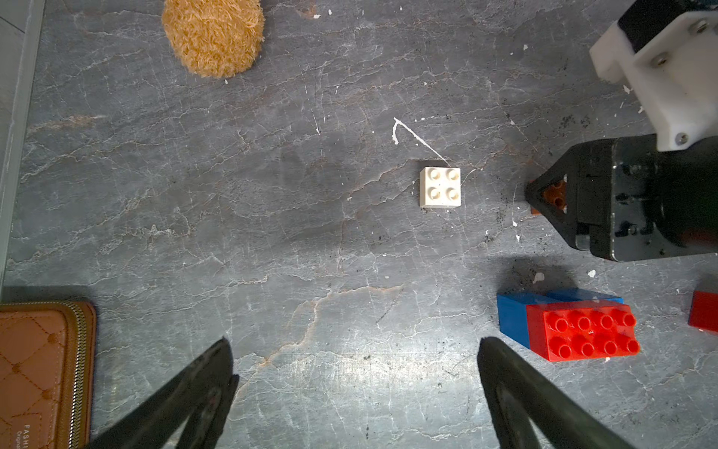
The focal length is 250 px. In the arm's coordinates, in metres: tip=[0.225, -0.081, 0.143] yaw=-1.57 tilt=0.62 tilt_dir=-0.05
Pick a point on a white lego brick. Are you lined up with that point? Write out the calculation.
White lego brick: at (439, 180)
Spot straight below the gripper: (353, 297)
Error right in the picture ≈ 0.075 m
Error up in the picture ≈ 0.097 m
Picture right, in the arm's axes = (cos(yaw), sin(yaw)) = (cos(-1.57), sin(-1.57)) = (0.001, -1.000)
Picture up, in the arm's axes = (-sin(yaw), cos(yaw)) = (1.000, 0.001)
Move = error right · picture right + error up · picture up = 0.075 · (0.001, -1.000) + 0.097 · (1.000, 0.001) = (0.097, -0.075) m
Target = tip + move = (0.225, -0.081) + (0.097, -0.075) = (0.322, -0.156) m
Length of the move = √(0.097² + (-0.075)²) = 0.123 m
Lined up (within 0.02 m)? 0.123 ≥ 0.02, so no
